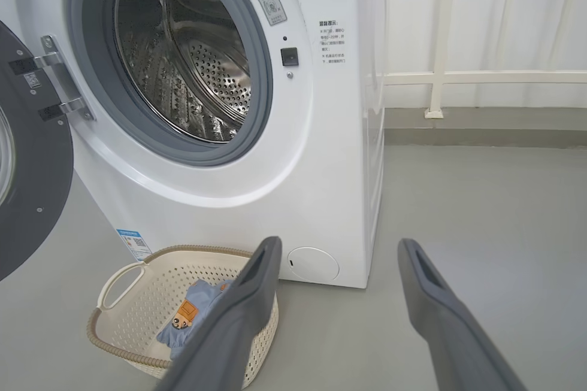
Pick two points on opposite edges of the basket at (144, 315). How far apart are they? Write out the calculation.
Physical span ≈ 21.7 cm
Endpoints: (115, 355), (196, 246)
Span in the image = √((196 - 115)² + (355 - 246)²) = 136 px
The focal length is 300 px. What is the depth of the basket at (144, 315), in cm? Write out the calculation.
Depth = focal length · physical span / span in the image = 300 · 21.7 / 136 = 47.9 cm
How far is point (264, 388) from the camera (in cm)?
46.9
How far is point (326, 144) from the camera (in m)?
0.418
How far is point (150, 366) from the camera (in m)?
0.401
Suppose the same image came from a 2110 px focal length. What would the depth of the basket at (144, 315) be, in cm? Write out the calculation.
Depth = focal length · physical span / span in the image = 2110 · 21.7 / 136 = 336.7 cm
